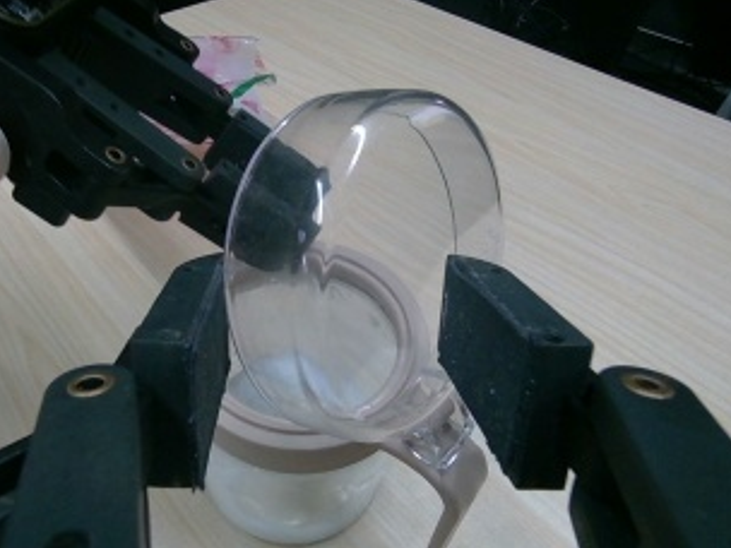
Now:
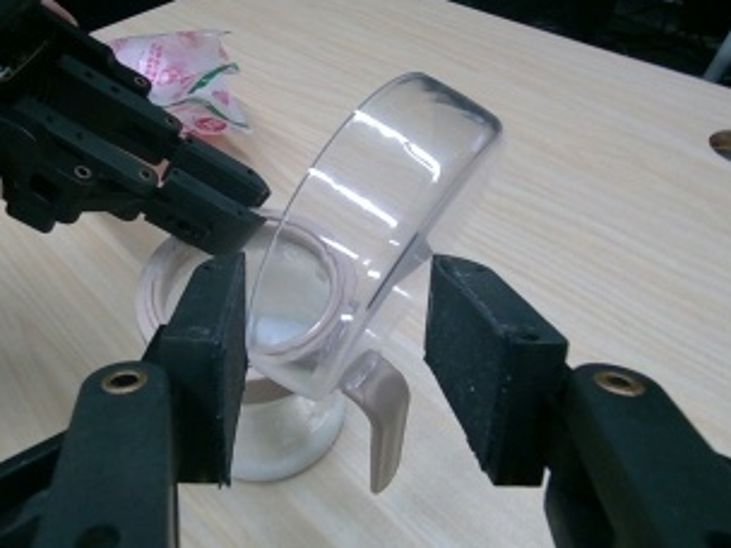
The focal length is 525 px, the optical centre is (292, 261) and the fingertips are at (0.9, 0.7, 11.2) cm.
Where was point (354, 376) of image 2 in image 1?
[433, 450]
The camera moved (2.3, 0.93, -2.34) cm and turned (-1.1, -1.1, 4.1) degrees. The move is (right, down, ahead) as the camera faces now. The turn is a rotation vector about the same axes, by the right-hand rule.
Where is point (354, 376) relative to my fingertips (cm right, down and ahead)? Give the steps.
Same point in image 1: (433, 450)
Lens distortion: small
With the camera's turn undone = (433, 450) rotated by (1.1, 1.1, -4.1) degrees = (456, 429)
Parallax in x = 456 − 354 = 102 px
Pixels from centre = 456 − 292 = 164 px
Depth = (focal length × move right − pixels from centre × move ahead) / parallax = (525 × 2.3 − 164 × (-2.34)) / 102 = (1207.5 − (-383.76)) / 102 = 1591.26 / 102 = 15.6 cm
Right of the camera = (x − centre x) × depth / focal length = (354 − 292) × 15.6 / 525 = 1.8 cm
Down from the camera = (y − centre y) × depth / focal length = (376 − 261) × 15.6 / 525 = 3.4 cm
Offset = (right, down, depth) − fingertips = (1.8, 3.4, 15.6) − (0.9, 0.7, 11.2) = (0.9, 2.7, 4.4) cm
Between the fingers? no
